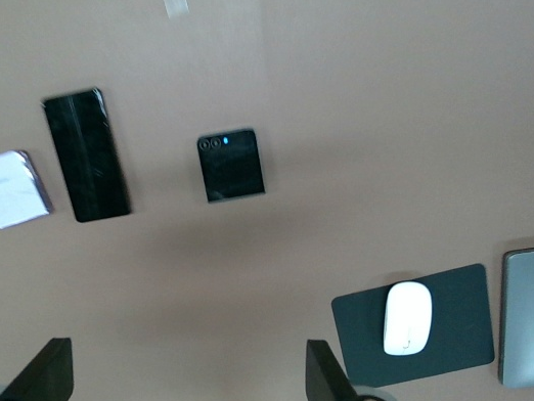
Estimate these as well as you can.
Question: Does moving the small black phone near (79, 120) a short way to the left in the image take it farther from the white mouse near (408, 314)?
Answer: yes

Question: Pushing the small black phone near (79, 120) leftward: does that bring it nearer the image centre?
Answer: no

